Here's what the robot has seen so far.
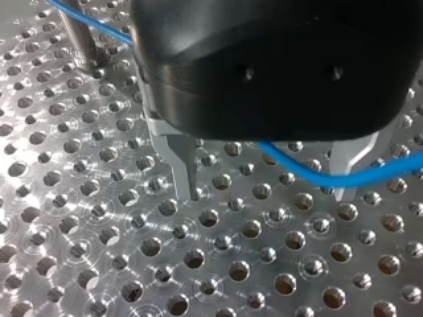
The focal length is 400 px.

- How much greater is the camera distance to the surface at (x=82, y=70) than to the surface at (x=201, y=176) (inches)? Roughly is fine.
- 2 in
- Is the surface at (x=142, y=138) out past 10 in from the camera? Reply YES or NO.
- NO
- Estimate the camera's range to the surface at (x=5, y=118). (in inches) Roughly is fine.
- 9 in
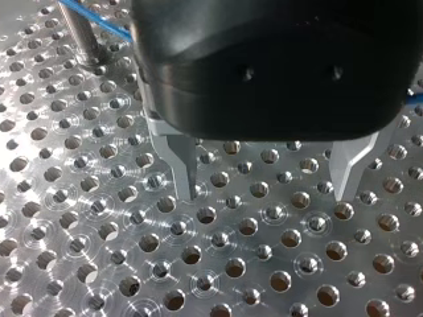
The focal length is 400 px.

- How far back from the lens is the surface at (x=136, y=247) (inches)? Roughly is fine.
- 7 in
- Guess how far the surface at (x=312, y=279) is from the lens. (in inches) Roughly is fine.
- 7 in
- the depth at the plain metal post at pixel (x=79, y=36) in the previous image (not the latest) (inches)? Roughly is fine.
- 9 in
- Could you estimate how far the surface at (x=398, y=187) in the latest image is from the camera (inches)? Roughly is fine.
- 7 in
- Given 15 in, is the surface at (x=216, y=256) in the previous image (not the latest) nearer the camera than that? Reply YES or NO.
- YES
